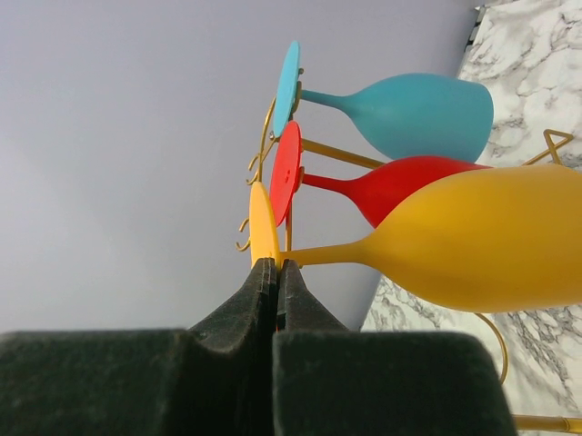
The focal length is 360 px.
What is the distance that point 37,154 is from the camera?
0.54m

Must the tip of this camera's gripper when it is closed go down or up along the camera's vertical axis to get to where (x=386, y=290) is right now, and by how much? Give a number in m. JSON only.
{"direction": "down", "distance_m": 0.117}

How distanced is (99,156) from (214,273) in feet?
0.93

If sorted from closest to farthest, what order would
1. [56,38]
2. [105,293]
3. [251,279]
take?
[251,279]
[56,38]
[105,293]

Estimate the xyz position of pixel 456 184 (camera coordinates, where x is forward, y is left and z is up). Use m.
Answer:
(0.174, -0.080, 0.018)

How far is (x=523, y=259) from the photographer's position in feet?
0.52

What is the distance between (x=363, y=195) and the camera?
25.8 centimetres

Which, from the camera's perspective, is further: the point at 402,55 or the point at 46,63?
the point at 402,55

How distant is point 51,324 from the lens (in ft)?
2.10

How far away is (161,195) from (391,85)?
0.44 meters

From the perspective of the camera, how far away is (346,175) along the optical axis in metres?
0.67

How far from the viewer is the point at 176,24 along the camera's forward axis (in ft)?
1.72

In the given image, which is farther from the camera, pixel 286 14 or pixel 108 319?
pixel 108 319

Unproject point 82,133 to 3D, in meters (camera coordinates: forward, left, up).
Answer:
(0.542, 0.325, 0.133)

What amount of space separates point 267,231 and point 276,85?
48.8 cm

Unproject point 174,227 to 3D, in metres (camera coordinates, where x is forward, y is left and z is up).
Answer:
(0.631, 0.212, -0.012)

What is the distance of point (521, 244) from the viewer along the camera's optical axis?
0.522ft

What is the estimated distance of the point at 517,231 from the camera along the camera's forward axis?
0.523 ft

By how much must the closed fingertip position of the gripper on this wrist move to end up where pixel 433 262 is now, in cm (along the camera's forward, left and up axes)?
(1.6, -7.1, 0.0)

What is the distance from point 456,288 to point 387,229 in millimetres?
42

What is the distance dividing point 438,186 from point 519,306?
70 millimetres

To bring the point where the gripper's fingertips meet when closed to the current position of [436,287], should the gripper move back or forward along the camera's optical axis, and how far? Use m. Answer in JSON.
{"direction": "forward", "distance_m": 0.021}

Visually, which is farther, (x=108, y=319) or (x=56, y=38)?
(x=108, y=319)

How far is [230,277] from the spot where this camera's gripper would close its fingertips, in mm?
562

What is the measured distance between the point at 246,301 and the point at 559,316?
1.384 ft

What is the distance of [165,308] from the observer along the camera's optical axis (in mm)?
684

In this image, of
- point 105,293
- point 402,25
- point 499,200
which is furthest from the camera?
point 105,293
